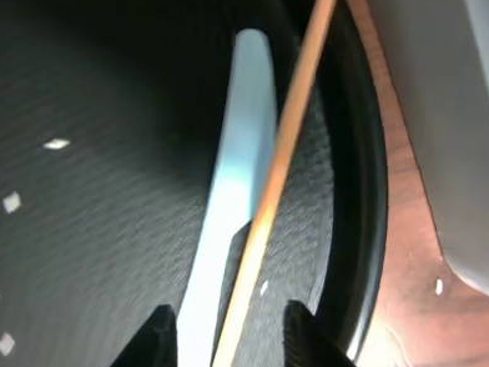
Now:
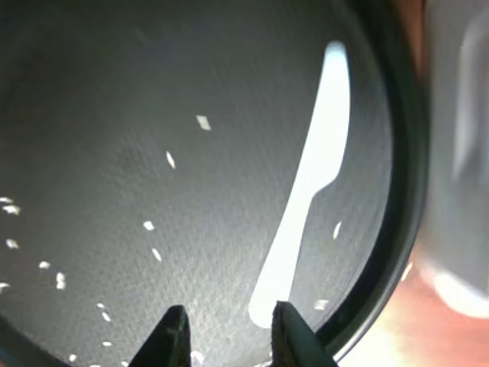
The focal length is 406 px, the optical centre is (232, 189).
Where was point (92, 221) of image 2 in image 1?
out of view
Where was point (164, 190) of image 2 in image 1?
[70, 288]
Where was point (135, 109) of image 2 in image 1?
out of view
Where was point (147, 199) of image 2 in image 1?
[51, 307]
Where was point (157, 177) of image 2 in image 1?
[55, 273]
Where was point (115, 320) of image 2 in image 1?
out of view
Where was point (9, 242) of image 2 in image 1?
out of view
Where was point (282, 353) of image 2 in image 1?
on the gripper
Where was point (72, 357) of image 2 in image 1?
out of view
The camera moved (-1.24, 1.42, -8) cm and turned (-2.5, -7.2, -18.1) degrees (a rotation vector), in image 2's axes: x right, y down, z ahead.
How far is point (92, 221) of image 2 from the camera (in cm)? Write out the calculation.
In image 1: out of view, so can't triangulate
Depth by eye ≈ 28.1 cm
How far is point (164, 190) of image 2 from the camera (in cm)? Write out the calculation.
In image 1: (70, 288)
Lens distortion: small
With the camera's turn undone = (70, 288) rotated by (2.5, 7.2, 18.1) degrees = (108, 221)
Parallax in x = 108 - 164 = -56 px
Pixels from centre = 108 - 232 = -124 px
Depth = (focal length · move right - pixels from centre · move ahead) / parallax = (406 · (-1.24) - (-124) · (-8)) / (-56) = (-503.44 - 992) / (-56) = -1495.44 / (-56) = 26.7 cm
